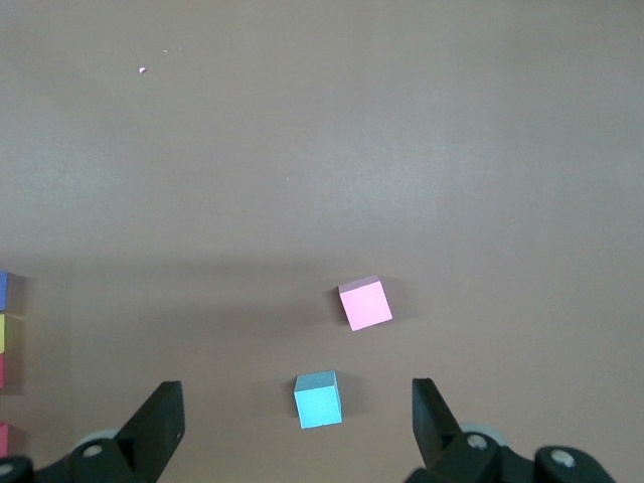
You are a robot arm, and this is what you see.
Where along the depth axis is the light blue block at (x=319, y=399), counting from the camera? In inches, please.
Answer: about 22.5 in
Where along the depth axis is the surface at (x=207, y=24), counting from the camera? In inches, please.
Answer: about 23.1 in
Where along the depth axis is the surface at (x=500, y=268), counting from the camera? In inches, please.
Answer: about 23.9 in
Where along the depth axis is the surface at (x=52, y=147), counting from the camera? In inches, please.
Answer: about 23.8 in
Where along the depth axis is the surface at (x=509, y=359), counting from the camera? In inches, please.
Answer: about 24.4 in
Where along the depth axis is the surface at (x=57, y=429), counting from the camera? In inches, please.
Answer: about 25.3 in
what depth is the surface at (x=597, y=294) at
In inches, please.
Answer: about 24.0 in
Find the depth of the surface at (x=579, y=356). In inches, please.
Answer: about 24.3 in
